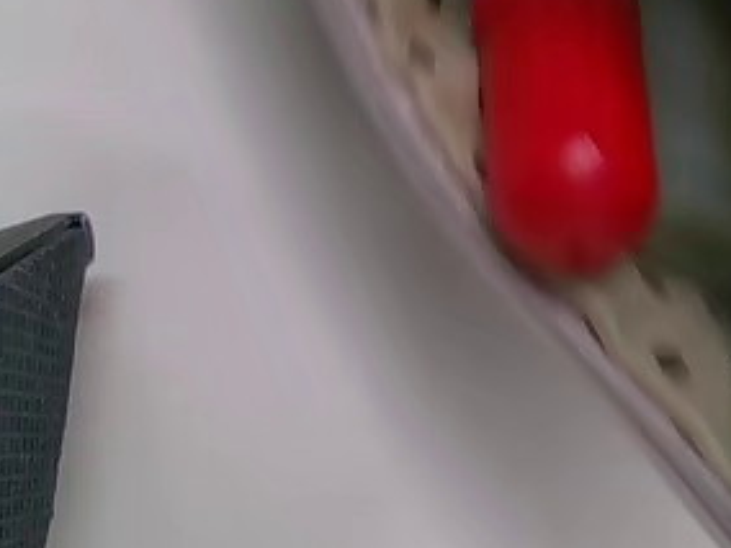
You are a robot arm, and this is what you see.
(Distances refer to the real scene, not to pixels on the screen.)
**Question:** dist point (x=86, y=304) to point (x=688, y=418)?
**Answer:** 6.0 cm

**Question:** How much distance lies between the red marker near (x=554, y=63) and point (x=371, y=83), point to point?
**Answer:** 1.9 cm

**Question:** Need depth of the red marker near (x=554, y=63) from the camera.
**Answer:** 9.6 cm

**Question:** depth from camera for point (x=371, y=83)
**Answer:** 10.3 cm

